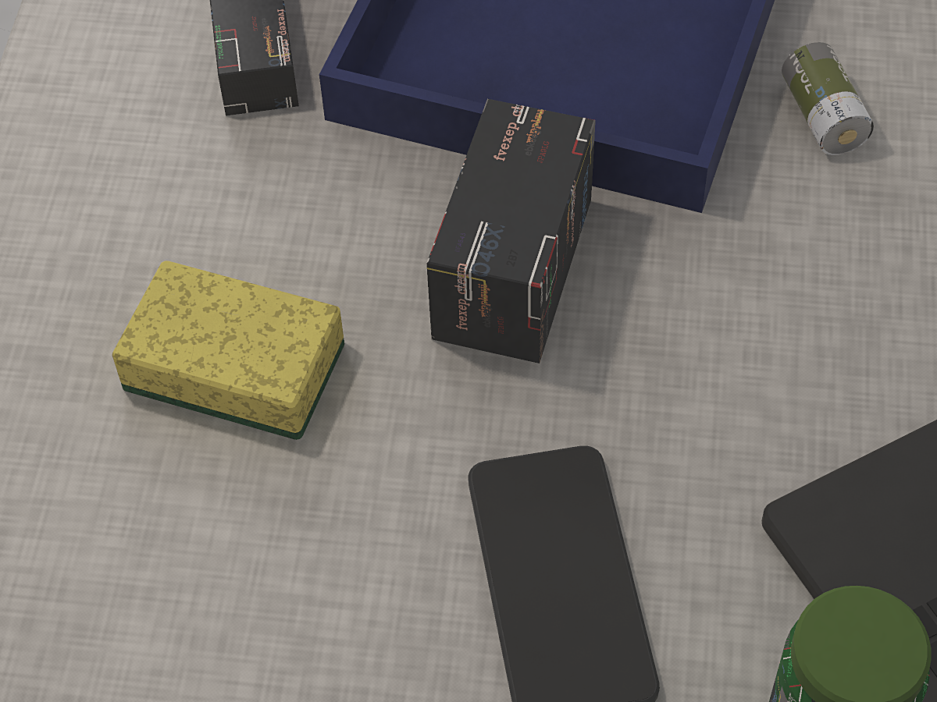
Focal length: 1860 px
The battery seen at (827, 98) sits 107.3 centimetres from the camera.
A straight line from the box seen at (511, 230) to the sponge seen at (229, 349) would be 16.1 centimetres long.
Seen from the camera, the sponge seen at (229, 349) lies at a depth of 97.8 centimetres.
